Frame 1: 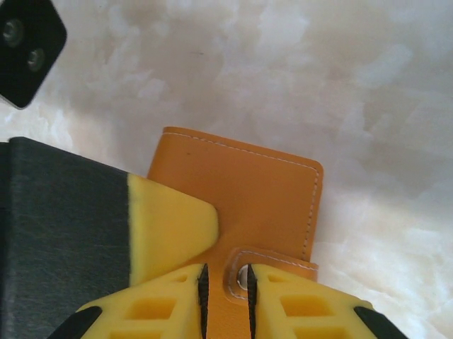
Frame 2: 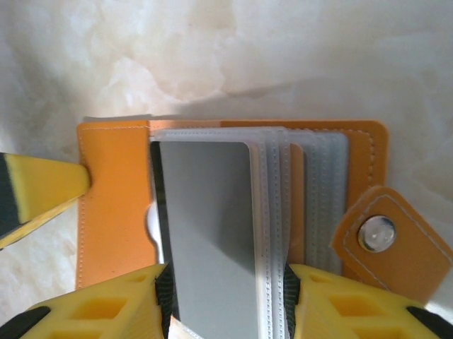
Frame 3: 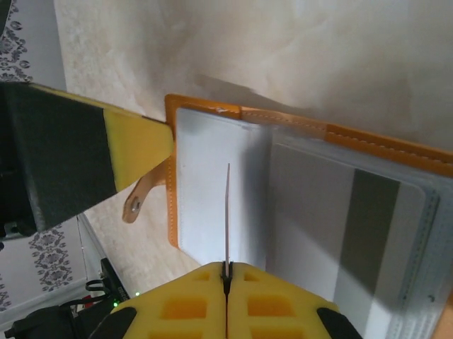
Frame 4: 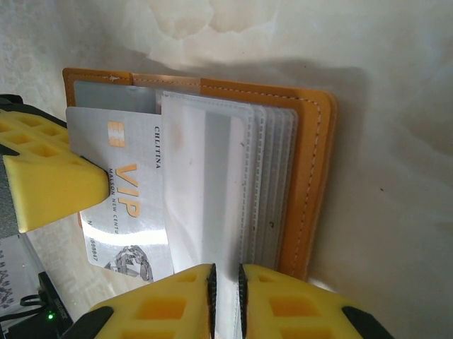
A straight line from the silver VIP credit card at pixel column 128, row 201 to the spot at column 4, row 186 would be 49mm long.
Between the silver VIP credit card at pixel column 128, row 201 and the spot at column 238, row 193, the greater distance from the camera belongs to the silver VIP credit card at pixel column 128, row 201.
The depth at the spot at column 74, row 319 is 392mm.
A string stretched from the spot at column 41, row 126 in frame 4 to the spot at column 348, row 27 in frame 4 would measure 145mm.
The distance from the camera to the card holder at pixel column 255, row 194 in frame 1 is 112mm.
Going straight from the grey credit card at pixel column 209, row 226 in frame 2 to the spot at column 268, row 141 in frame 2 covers 40mm.
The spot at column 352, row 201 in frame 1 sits 137mm from the camera.
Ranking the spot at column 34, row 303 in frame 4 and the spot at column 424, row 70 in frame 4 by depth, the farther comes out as the spot at column 34, row 303 in frame 4.
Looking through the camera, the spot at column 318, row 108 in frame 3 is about 106mm away.
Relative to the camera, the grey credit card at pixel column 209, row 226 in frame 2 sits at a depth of 103mm.
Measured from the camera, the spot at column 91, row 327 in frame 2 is 58mm away.
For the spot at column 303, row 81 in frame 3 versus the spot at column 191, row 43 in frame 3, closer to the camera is the spot at column 303, row 81 in frame 3.
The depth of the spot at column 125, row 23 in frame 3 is 221mm.
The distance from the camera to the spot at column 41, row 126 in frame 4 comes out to 141mm.
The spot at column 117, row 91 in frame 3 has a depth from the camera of 267mm.
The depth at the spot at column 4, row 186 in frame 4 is 111mm.
